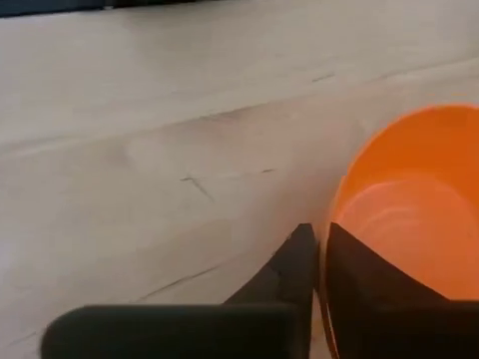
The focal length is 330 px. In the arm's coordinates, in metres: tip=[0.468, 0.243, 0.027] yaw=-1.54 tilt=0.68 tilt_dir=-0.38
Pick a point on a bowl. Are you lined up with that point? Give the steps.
Bowl: pixel (426, 229)
Where the gripper would land if lowered straight down: (292, 244)
Error right in the picture ≈ 0.057 m
Error up in the picture ≈ 0.006 m
Picture right, in the arm's axes = (cos(yaw), sin(yaw)) = (cos(-1.54), sin(-1.54)) = (0.031, -1.000)
Picture up, in the arm's axes = (-sin(yaw), cos(yaw)) = (1.000, 0.031)
Move = error right × picture right + error up × picture up = 0.057 × (0.031, -1.000) + 0.006 × (1.000, 0.031) = (0.008, -0.057) m
Target = tip + move = (0.468, 0.243) + (0.008, -0.057) = (0.476, 0.186) m
Length of the move = √(0.008² + (-0.057)²) = 0.058 m
Lined up (within 0.02 m)? 0.058 ≥ 0.02, so no
